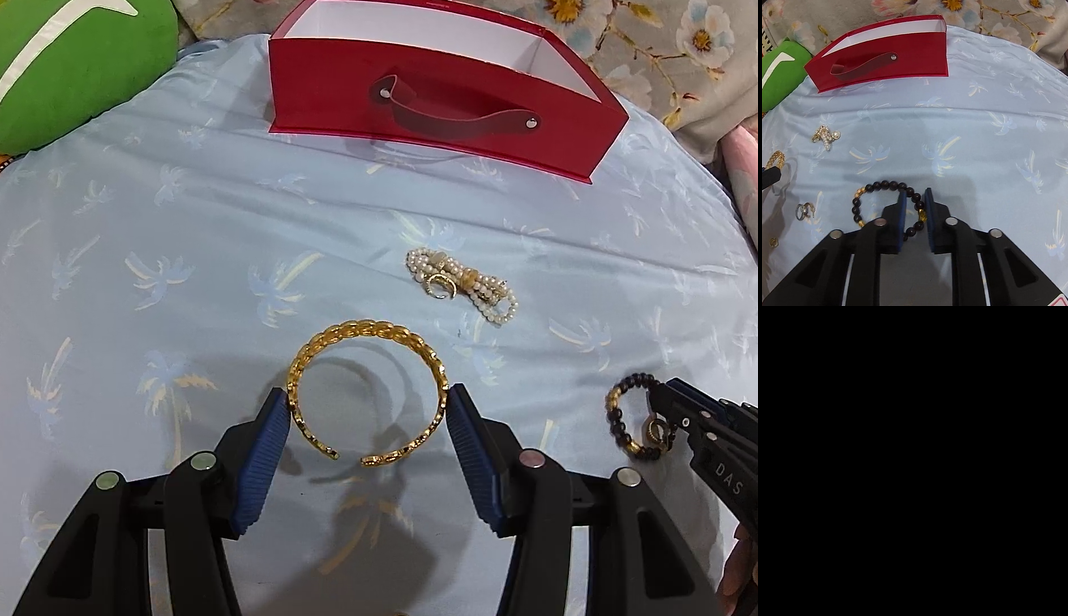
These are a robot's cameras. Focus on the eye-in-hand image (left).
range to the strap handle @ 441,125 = 239 millimetres
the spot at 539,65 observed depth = 372 millimetres
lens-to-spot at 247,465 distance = 75 millimetres
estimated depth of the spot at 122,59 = 270 millimetres
